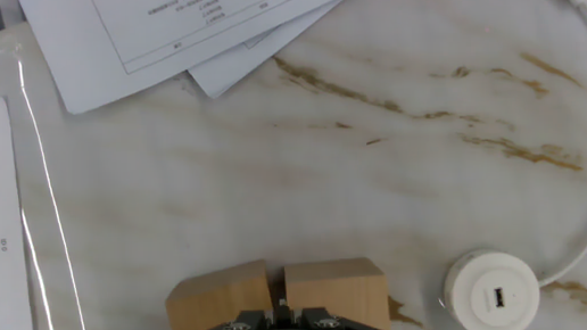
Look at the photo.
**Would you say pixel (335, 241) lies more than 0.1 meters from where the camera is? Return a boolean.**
True

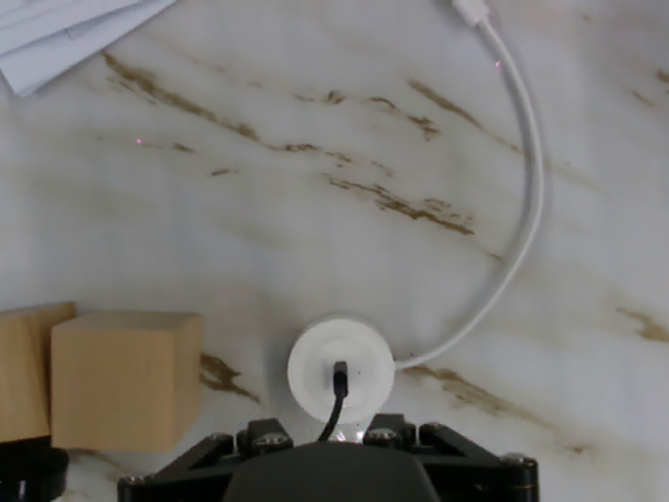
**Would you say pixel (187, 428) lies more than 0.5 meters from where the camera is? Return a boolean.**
False

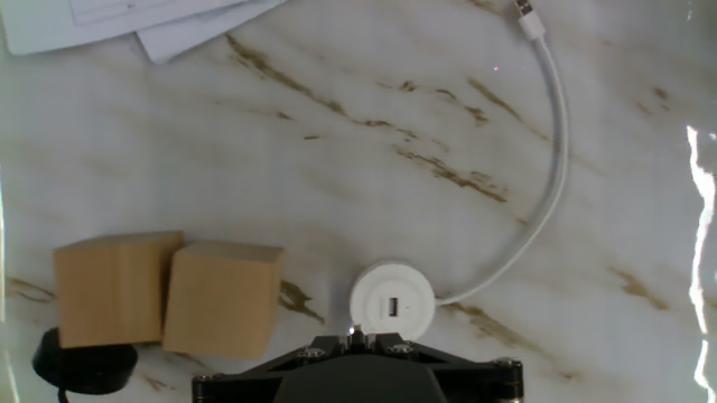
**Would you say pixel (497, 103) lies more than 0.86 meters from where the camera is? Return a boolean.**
False

